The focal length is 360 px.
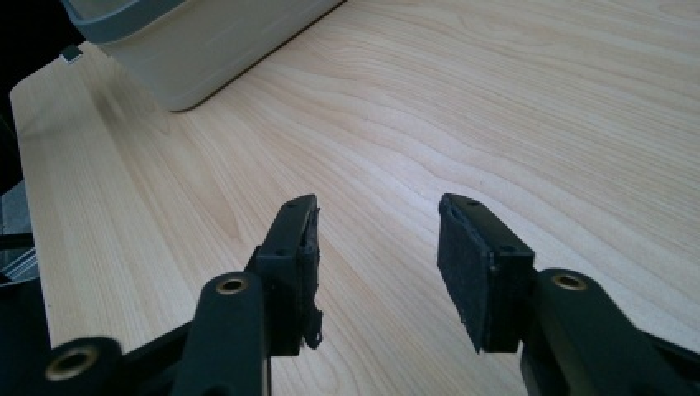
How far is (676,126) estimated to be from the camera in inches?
7.03

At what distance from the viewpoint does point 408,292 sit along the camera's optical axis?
167 millimetres

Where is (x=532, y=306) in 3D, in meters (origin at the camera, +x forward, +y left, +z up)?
(0.069, -0.036, -0.021)

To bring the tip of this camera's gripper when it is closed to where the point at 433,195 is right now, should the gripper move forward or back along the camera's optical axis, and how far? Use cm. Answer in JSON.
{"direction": "forward", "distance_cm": 8.2}

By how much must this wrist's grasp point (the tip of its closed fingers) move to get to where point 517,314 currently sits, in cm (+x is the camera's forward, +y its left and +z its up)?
(-4.0, -2.5, -1.7)

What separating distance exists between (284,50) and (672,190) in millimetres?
291

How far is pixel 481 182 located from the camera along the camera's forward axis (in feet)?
0.625

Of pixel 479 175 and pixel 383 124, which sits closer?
pixel 479 175

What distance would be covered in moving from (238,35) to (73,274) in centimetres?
21.3

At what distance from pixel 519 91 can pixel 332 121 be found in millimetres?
121

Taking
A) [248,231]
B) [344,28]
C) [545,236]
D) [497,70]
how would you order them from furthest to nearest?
1. [344,28]
2. [497,70]
3. [248,231]
4. [545,236]

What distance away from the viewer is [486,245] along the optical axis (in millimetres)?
73

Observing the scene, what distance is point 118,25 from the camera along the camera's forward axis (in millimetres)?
238

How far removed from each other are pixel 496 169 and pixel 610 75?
0.307ft

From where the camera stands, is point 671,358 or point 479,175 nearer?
point 671,358

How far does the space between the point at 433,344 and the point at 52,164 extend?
361mm

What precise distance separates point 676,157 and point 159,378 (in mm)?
223

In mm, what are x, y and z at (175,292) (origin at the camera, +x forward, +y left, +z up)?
(205, 99, -55)

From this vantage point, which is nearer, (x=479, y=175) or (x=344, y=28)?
(x=479, y=175)

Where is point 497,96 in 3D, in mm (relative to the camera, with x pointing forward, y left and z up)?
(222, -92, 63)

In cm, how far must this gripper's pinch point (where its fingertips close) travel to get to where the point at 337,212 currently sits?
9.4

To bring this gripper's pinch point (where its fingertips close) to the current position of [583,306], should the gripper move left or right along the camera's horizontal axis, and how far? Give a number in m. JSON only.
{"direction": "right", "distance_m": 0.031}

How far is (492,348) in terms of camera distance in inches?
2.97

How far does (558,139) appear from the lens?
19.3 cm

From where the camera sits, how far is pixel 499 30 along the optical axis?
258mm

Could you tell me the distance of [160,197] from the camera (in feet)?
0.841

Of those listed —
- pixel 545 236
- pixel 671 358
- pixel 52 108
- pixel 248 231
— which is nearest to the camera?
pixel 671 358
